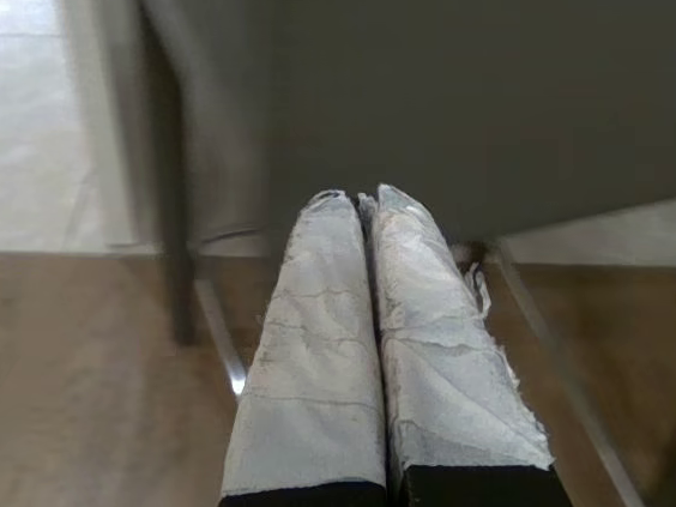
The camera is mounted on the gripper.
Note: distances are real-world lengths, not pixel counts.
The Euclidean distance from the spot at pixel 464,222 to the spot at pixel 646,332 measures 77.5cm.
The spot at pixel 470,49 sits 26.0cm from the camera.
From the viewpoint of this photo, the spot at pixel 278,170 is 26.9cm away.
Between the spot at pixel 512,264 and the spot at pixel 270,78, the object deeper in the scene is the spot at pixel 512,264.
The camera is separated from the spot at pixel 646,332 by 101.1cm.
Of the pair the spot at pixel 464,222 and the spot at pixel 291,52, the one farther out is the spot at pixel 464,222.
